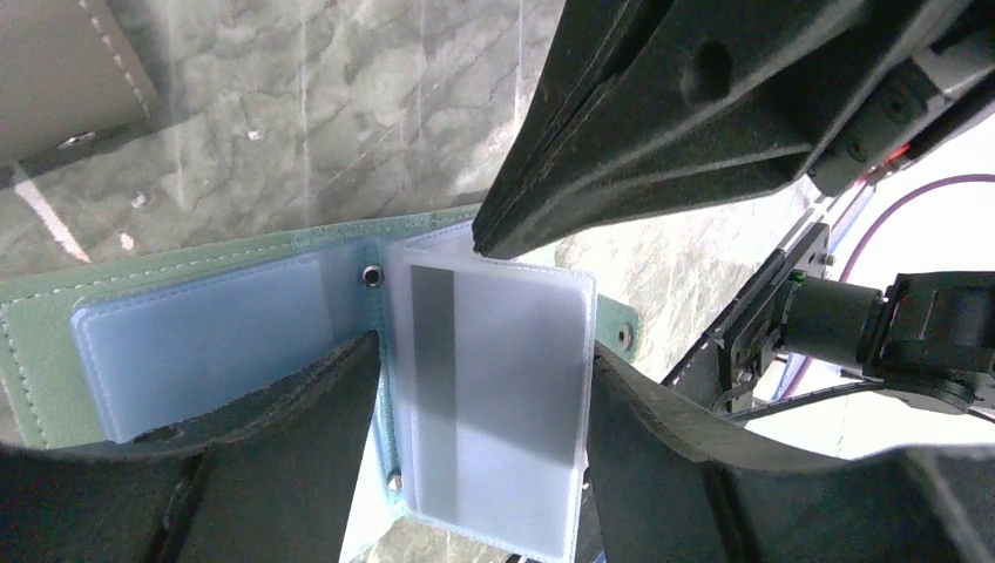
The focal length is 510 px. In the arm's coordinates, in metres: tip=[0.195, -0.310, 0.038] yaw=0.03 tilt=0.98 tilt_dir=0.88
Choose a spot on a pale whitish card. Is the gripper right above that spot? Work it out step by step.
Pale whitish card: at (505, 387)
Where the gripper would land: (475, 344)
Gap right in the image ≈ -0.004 m
Gap up in the image ≈ -0.007 m
Image right, in the arm's axes = (cos(yaw), sin(yaw)) = (cos(0.03), sin(0.03)) = (1.000, 0.030)
Image up, in the arm's axes = (-sin(yaw), cos(yaw)) = (-0.030, 1.000)
Move = gap right × image right + gap up × image up = -0.004 × (1.000, 0.030) + (-0.007) × (-0.030, 1.000) = (-0.004, -0.007) m
Goal = tip + move = (0.195, -0.310) + (-0.004, -0.007) = (0.191, -0.317) m
Distance to move = √((-0.004)² + (-0.007)²) = 0.008 m
Lined up (within 0.02 m)? 0.008 < 0.02, so yes
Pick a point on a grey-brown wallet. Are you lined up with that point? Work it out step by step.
Grey-brown wallet: at (59, 70)
Where the gripper would land: (475, 344)
Gap right in the image ≈ -0.085 m
Gap up in the image ≈ 0.065 m
Image right, in the arm's axes = (cos(yaw), sin(yaw)) = (cos(0.03), sin(0.03)) = (1.000, 0.030)
Image up, in the arm's axes = (-sin(yaw), cos(yaw)) = (-0.030, 1.000)
Move = gap right × image right + gap up × image up = -0.085 × (1.000, 0.030) + 0.065 × (-0.030, 1.000) = (-0.087, 0.062) m
Goal = tip + move = (0.195, -0.310) + (-0.087, 0.062) = (0.108, -0.248) m
Distance to move = √((-0.087)² + 0.062²) = 0.107 m
Lined up (within 0.02 m)? 0.107 ≥ 0.02, so no
